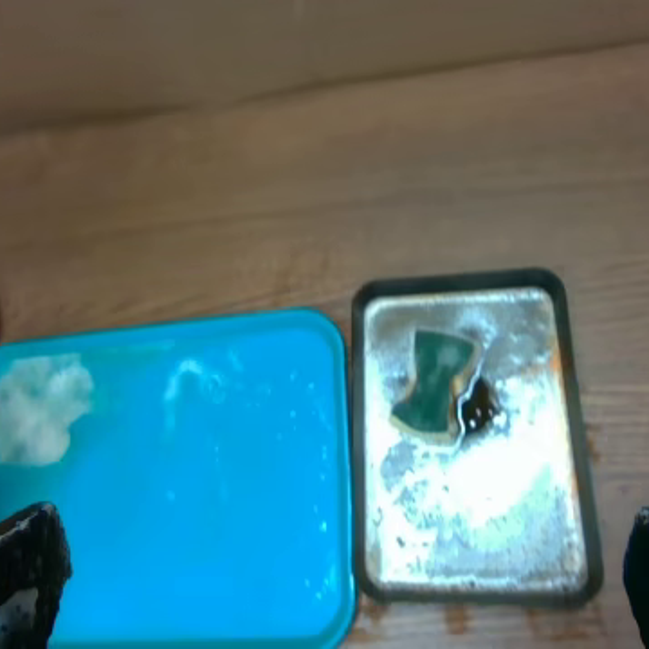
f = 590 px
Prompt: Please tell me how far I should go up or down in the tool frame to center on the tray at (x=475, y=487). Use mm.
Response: down 254

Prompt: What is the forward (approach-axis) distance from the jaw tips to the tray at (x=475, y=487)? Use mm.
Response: 312

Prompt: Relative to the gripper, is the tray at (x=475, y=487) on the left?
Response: no

